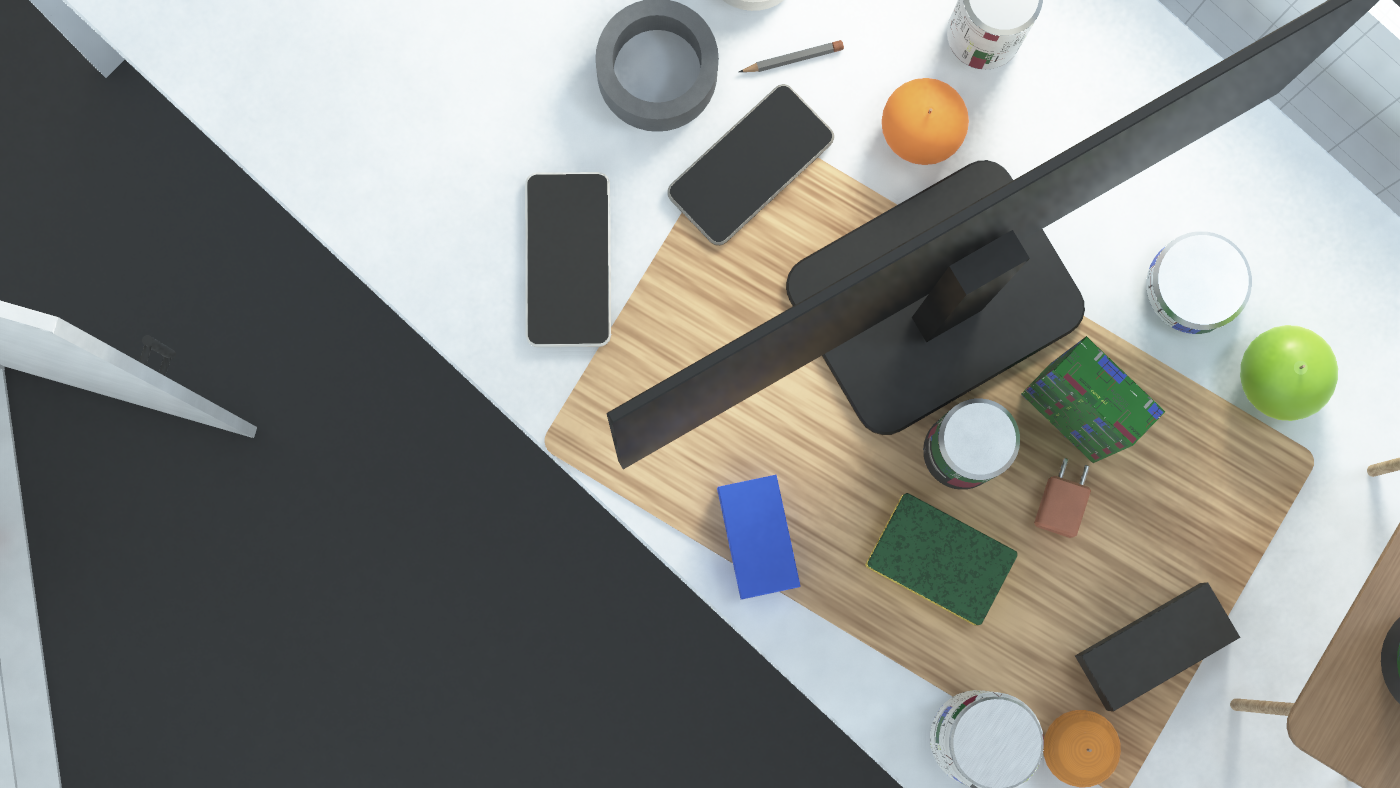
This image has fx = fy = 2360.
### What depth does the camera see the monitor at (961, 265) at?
175 cm

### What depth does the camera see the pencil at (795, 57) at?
205 cm

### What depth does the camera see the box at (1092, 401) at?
185 cm

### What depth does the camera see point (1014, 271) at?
180 cm

